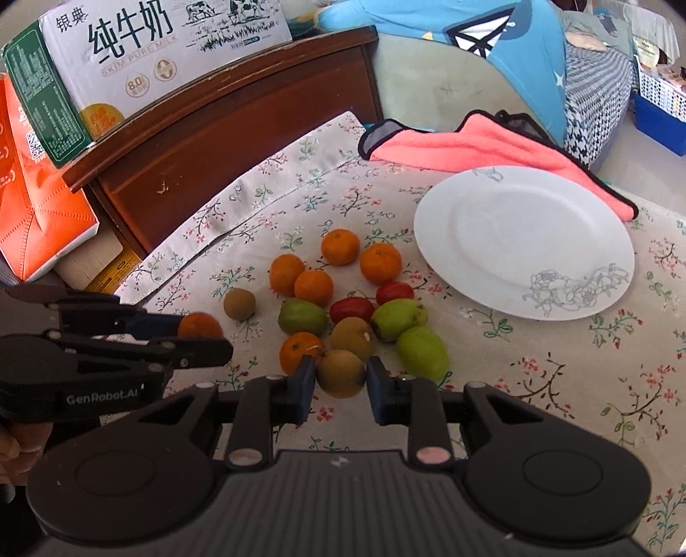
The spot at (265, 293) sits 28 cm from the camera.
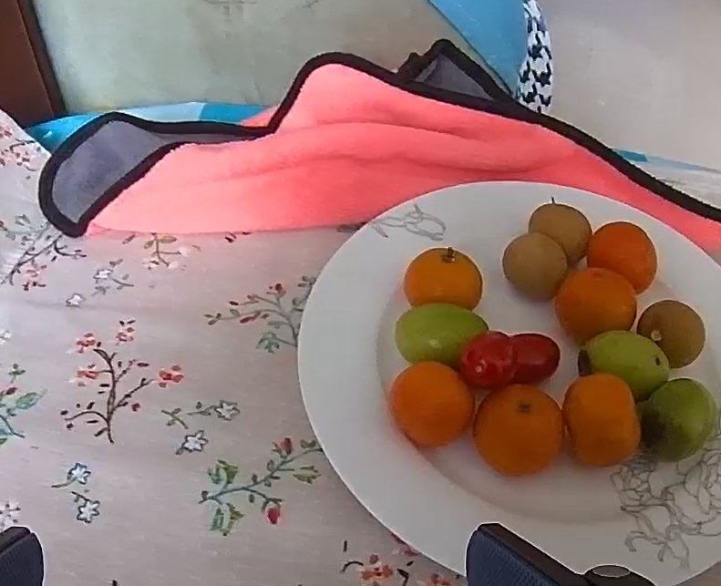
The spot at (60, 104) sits 46 cm from the camera.
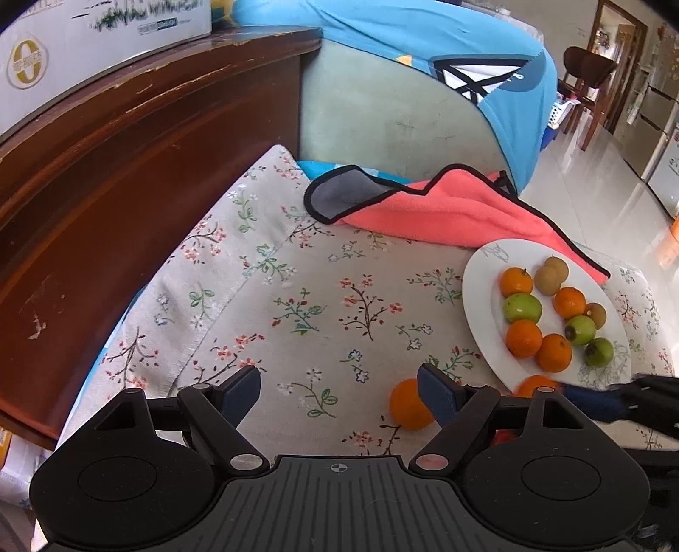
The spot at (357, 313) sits 24 cm from the camera.
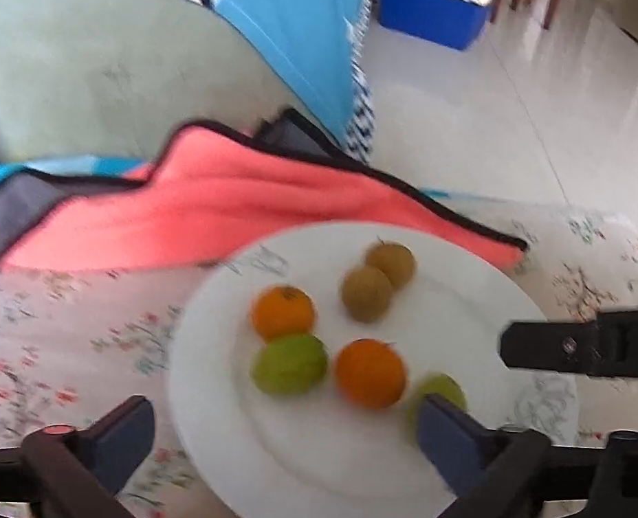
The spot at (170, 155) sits 33 cm from the camera.
